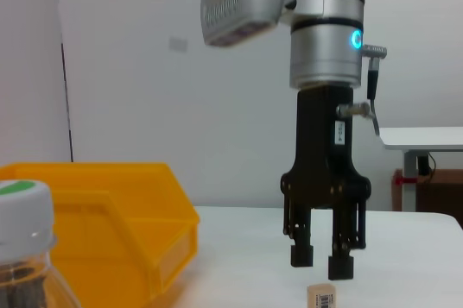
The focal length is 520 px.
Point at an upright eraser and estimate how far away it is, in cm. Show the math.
Pixel: (321, 304)
Edges: (307, 305), (335, 305)
Span in pixels = 335 - 307 = 28 px
Actual span ~ 2.2 cm
Depth = focal length * actual span / span in pixels = 520 * 2.2 / 28 = 40.9 cm
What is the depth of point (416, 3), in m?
2.469
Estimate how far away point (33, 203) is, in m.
0.152
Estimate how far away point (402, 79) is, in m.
2.548
